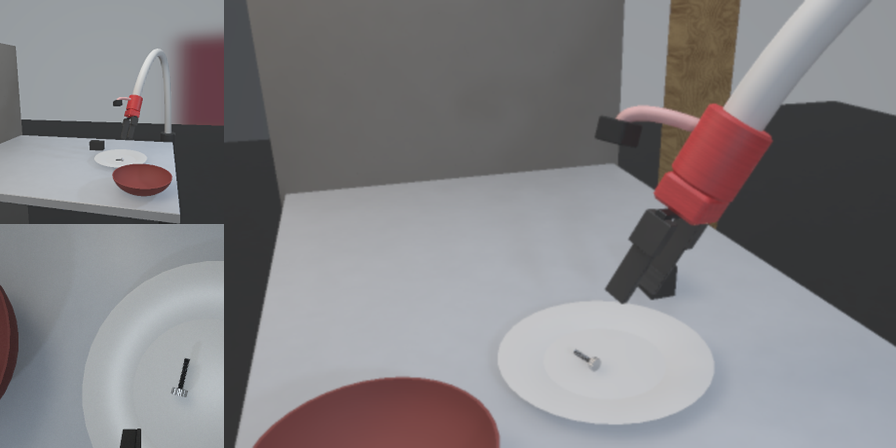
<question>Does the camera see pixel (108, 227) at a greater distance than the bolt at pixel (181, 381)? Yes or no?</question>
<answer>Yes</answer>
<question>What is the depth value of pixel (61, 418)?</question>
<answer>27.3 cm</answer>
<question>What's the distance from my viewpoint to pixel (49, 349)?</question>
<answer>29.6 cm</answer>
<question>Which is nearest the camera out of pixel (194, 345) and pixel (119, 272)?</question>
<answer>Pixel (194, 345)</answer>
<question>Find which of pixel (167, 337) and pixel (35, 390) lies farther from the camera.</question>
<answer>Pixel (35, 390)</answer>
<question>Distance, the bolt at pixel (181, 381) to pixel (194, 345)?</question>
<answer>3.6 cm</answer>
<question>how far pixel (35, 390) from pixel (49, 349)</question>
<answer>4.8 cm</answer>
